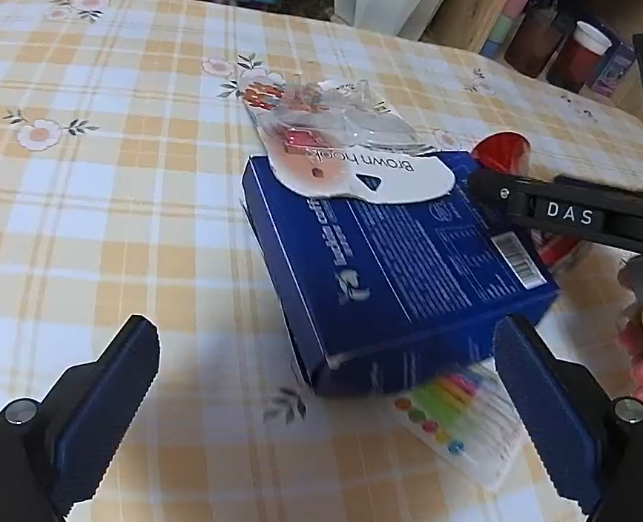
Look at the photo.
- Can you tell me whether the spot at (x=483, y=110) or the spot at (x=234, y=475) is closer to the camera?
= spot at (x=234, y=475)
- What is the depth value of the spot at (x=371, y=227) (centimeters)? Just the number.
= 22.0
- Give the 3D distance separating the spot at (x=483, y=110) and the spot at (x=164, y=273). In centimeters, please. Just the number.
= 35.4
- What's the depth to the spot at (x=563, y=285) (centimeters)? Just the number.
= 30.4
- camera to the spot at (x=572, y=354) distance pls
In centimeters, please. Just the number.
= 26.6
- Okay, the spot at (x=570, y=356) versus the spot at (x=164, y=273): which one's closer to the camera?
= spot at (x=164, y=273)
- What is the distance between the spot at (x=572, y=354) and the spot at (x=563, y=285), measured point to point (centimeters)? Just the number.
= 6.0
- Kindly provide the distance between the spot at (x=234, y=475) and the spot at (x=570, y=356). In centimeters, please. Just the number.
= 21.9
